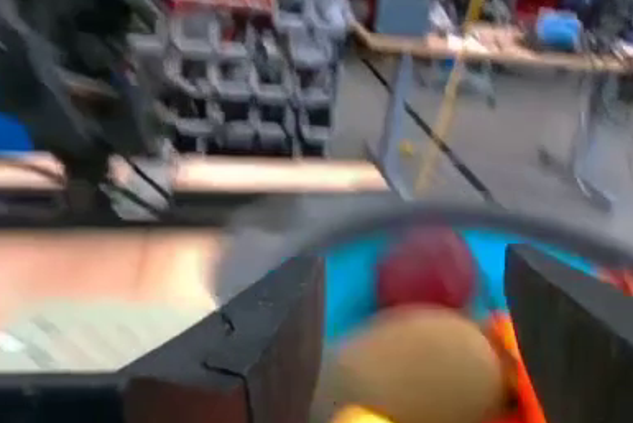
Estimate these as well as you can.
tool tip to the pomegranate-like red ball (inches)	4.1
